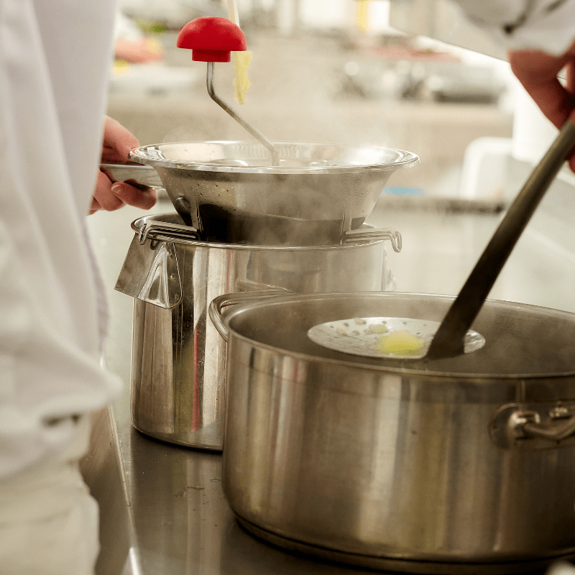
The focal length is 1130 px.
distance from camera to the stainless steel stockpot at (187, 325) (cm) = 122.1
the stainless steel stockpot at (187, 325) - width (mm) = 260
